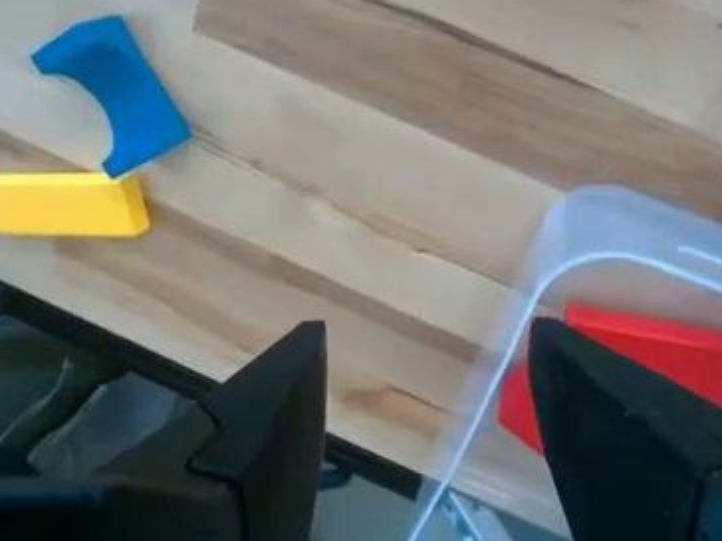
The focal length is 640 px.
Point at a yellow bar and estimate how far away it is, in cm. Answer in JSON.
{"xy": [76, 203], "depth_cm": 31.3}
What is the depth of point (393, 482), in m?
0.364
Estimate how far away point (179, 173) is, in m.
0.308
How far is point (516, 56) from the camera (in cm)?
25.3
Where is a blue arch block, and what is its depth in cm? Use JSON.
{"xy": [94, 54], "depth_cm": 26.8}
